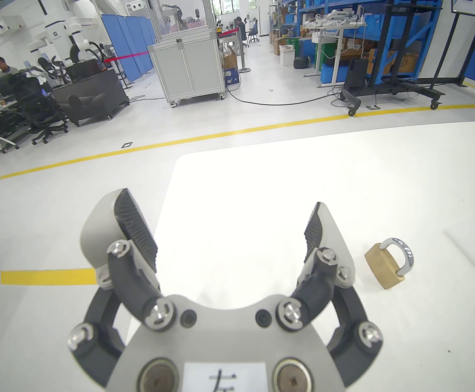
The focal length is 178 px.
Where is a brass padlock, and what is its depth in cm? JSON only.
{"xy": [387, 265], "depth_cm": 19.9}
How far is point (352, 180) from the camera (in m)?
0.323
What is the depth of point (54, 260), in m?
1.147
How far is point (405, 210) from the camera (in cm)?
26.4
